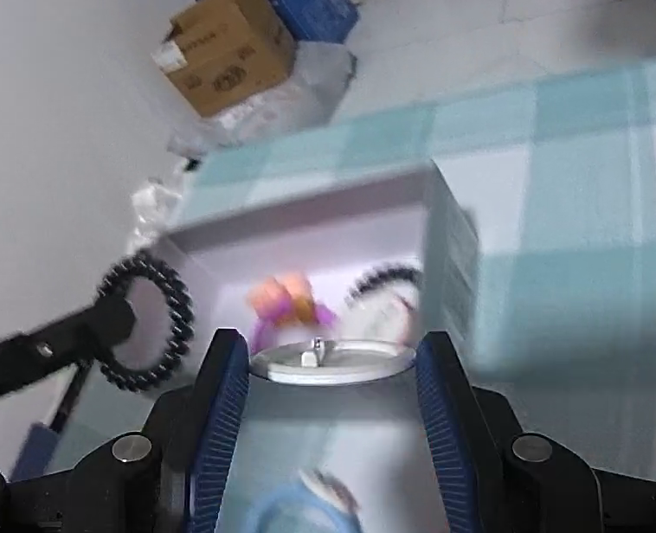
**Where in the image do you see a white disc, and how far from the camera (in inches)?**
(x=334, y=359), 5.1 in

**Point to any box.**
(x=450, y=247)

